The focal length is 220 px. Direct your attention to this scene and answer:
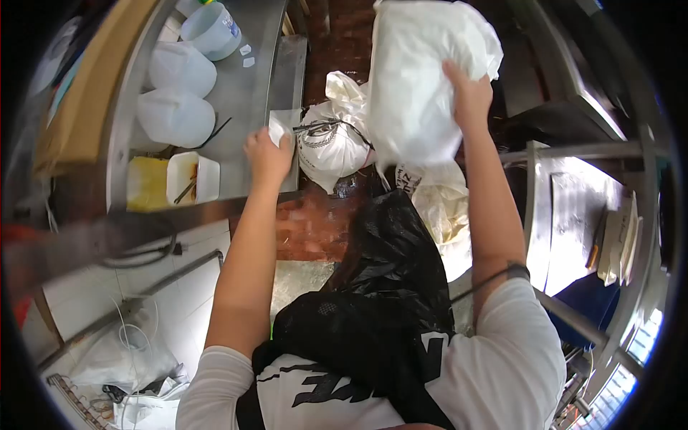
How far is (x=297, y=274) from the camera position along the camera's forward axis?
4.484 ft

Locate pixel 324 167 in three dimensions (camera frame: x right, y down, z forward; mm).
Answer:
(-57, -199, 836)

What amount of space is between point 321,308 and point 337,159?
2.088ft

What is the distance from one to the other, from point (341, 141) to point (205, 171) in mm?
485

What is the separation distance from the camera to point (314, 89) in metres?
1.172

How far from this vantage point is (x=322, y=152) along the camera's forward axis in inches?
30.72

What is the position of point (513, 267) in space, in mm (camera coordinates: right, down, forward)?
(256, 71, 243)

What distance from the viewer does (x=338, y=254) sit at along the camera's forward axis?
1.216 m

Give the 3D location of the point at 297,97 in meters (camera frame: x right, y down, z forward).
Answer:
(-0.203, -0.587, 0.937)

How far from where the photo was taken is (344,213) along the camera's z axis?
1.195 m

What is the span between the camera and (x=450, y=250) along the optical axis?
32.59 inches

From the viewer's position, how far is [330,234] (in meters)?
1.204

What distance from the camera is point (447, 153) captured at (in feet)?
1.365

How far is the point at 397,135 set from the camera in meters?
0.356
